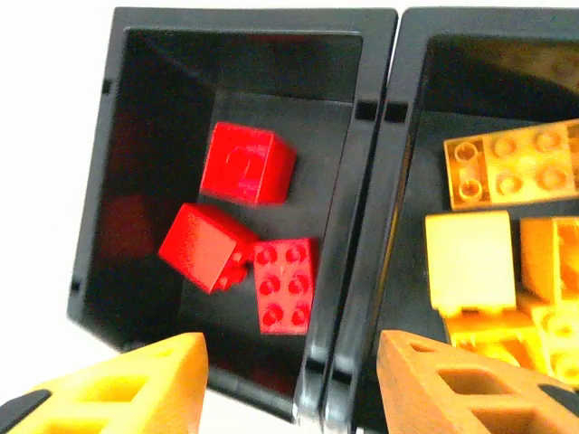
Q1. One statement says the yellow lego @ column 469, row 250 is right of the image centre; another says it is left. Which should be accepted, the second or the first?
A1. The first.

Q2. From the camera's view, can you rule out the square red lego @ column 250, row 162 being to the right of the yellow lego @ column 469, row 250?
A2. Yes.

